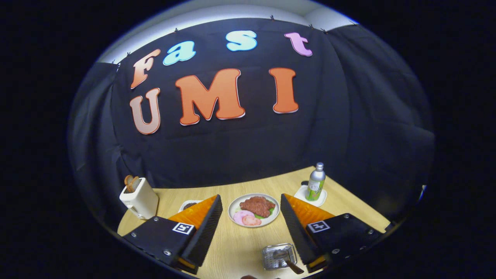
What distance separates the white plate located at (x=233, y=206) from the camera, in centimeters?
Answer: 46.8 cm
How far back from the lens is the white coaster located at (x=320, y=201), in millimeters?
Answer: 416 mm
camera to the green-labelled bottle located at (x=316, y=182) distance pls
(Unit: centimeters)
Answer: 39.6 cm
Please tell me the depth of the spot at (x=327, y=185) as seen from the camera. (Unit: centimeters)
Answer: 51.9 cm
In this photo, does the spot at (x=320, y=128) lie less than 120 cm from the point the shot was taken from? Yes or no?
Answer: Yes
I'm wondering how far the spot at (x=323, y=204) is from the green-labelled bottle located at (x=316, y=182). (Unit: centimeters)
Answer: 13.7 cm
